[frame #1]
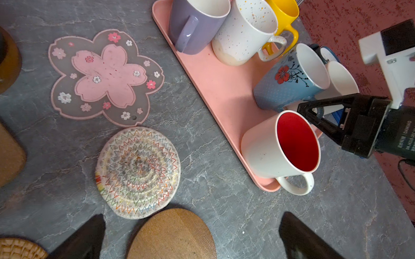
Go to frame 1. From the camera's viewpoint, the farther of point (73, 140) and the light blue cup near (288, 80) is the light blue cup near (288, 80).
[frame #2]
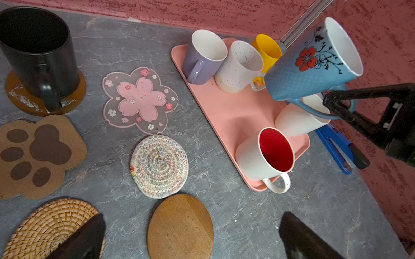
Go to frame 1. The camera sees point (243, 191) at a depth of 29.3cm.
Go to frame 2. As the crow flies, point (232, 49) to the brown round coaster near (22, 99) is 40.2cm.
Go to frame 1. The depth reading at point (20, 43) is 20.4cm.
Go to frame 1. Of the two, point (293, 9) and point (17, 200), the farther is point (293, 9).
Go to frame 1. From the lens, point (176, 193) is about 24.3cm away.
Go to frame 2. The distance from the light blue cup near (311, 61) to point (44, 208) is 39.0cm.
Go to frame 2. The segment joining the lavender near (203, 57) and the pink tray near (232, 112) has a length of 15.1cm.
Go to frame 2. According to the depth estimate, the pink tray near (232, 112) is 45.1cm from the camera.
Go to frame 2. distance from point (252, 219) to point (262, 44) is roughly 40.6cm
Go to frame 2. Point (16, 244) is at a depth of 20.0cm.
